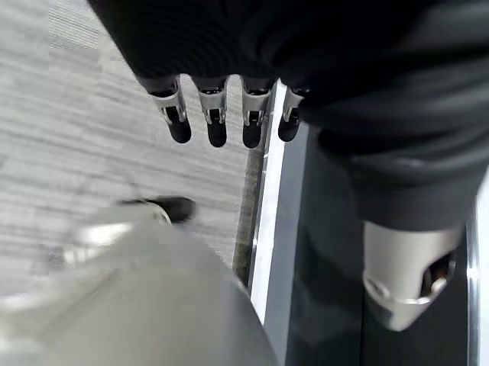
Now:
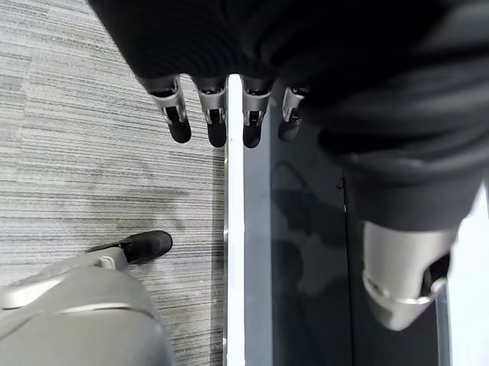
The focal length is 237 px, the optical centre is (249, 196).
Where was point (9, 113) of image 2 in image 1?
[87, 78]
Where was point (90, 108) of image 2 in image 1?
hidden
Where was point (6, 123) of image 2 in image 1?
[83, 86]
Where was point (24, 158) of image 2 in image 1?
[93, 119]
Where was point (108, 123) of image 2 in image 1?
hidden
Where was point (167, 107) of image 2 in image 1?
on the gripper
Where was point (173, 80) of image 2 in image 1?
on the gripper
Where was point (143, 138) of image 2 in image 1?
[195, 121]
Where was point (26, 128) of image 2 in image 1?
[99, 94]
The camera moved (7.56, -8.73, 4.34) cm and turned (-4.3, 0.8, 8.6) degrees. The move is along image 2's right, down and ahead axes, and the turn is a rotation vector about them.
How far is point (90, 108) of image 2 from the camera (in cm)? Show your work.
In image 1: hidden, so can't triangulate
Depth by eye ≈ 56.5 cm
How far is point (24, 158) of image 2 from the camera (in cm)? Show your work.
In image 1: (93, 119)
Lens distortion: small
Corrected for the turn = (93, 119) rotated by (4.3, -0.8, -8.6) degrees = (73, 124)
Parallax in x = 73 - 24 = 49 px
Pixels from centre = 73 - 249 = -176 px
Depth = (focal length × move right - pixels from centre × move ahead) / parallax = (237 × 7.56 - (-176) × 4.34) / 49 = (1791.72 - (-763.84)) / 49 = 2555.56 / 49 = 52.2 cm
